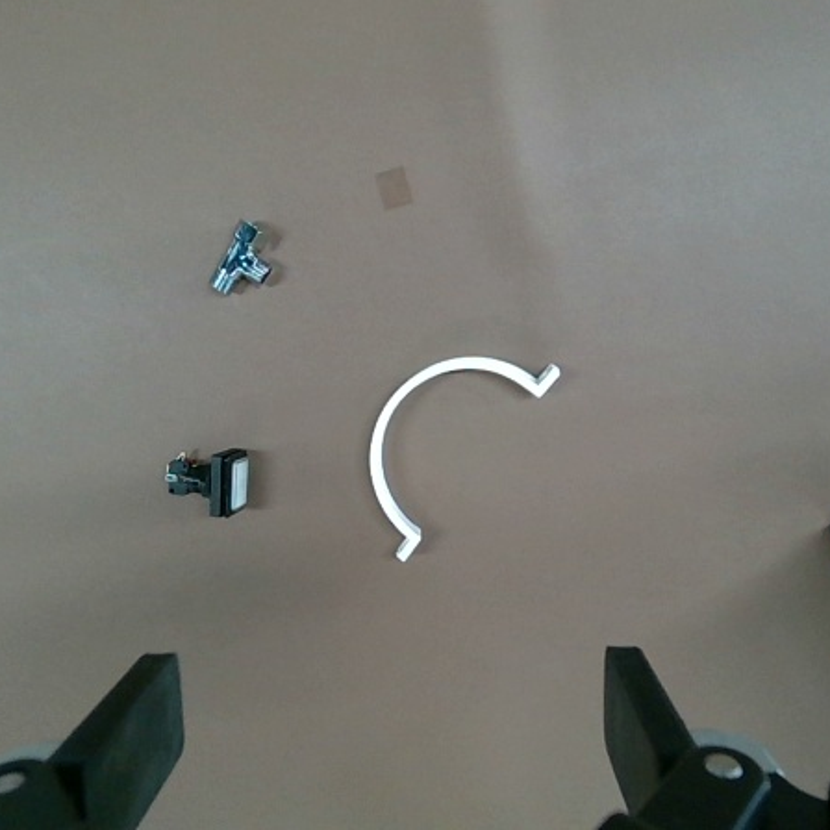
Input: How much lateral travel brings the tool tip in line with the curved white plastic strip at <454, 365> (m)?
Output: right by 0.020 m
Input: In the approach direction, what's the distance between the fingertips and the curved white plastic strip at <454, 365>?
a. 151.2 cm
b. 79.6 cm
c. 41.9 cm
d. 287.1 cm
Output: c
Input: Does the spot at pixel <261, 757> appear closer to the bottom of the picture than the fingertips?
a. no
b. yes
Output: b
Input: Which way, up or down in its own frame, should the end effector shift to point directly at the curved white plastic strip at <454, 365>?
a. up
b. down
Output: a
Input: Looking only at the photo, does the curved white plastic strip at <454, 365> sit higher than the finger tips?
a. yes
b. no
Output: a
